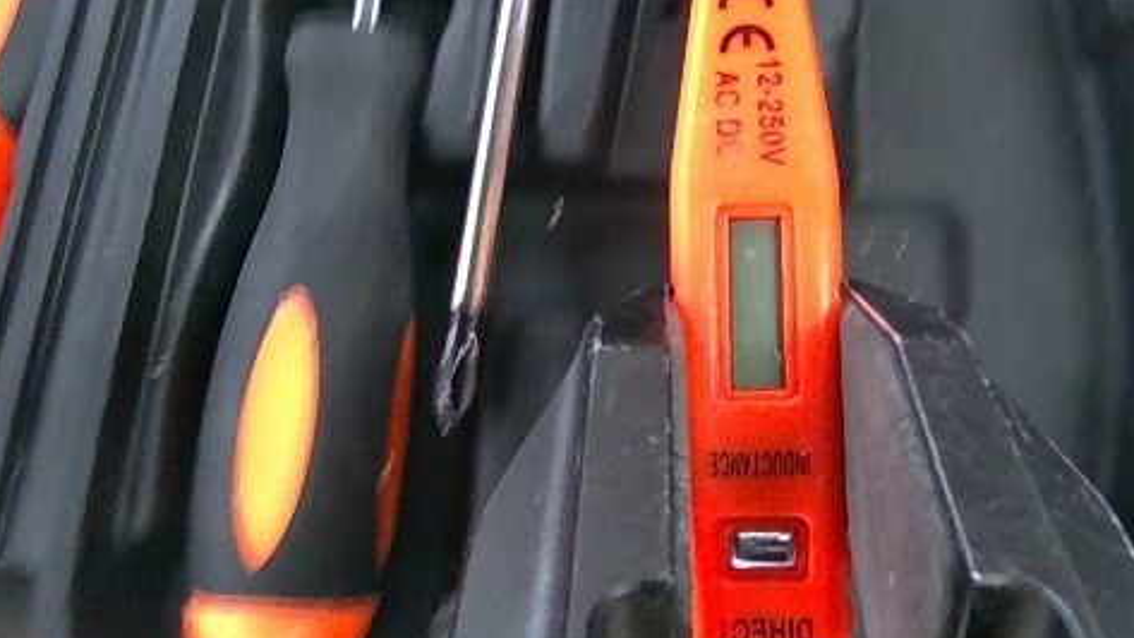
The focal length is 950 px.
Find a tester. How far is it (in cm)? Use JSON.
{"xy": [744, 243], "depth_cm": 9.0}
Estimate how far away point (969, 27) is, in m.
0.135
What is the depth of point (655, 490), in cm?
6.5
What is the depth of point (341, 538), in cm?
11.0
